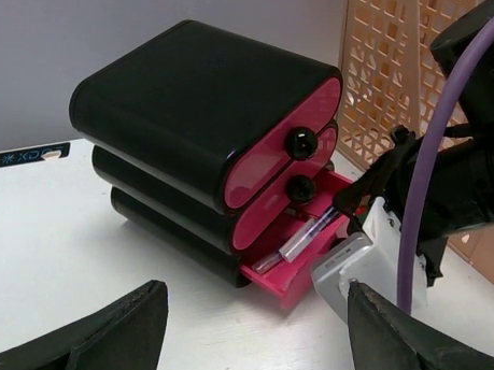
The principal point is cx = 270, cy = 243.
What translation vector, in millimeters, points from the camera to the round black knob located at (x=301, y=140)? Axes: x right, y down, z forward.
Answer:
(27, -90, 368)
